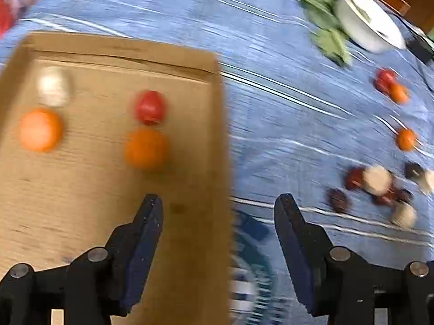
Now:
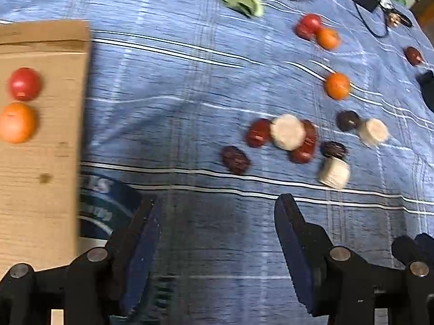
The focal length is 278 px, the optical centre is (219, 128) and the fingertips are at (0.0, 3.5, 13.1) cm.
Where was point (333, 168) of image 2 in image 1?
[402, 211]
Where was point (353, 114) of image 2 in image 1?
[417, 165]
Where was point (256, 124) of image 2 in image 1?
[352, 170]
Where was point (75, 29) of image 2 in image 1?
[203, 59]
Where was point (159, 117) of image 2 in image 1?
[281, 158]
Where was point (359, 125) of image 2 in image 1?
[421, 175]
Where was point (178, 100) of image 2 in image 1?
[295, 144]
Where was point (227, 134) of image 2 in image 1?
[331, 177]
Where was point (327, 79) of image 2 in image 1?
[399, 133]
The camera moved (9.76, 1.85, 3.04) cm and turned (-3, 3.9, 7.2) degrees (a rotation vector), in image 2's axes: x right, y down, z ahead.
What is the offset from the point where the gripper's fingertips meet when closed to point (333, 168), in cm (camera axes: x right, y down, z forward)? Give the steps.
In image 1: (402, 211)
Lens distortion: too large to triangulate
Estimated depth ≈ 24.2 cm
Right of the camera ≈ 10.6 cm
Down from the camera ≈ 3.7 cm
Offset = (right, down, depth) − fingertips = (10.6, 3.7, 24.2) − (0.0, 3.5, 13.1) = (10.6, 0.2, 11.1) cm
Would the fingertips close on that exact spot? no
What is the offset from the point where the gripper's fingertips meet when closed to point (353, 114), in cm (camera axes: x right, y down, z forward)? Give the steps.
In image 1: (417, 165)
Lens distortion: too large to triangulate
Estimated depth ≈ 29.4 cm
Right of the camera ≈ 15.5 cm
Down from the camera ≈ -1.6 cm
Offset = (right, down, depth) − fingertips = (15.5, -1.6, 29.4) − (0.0, 3.5, 13.1) = (15.5, -5.1, 16.3) cm
Would the fingertips close on that exact spot? no
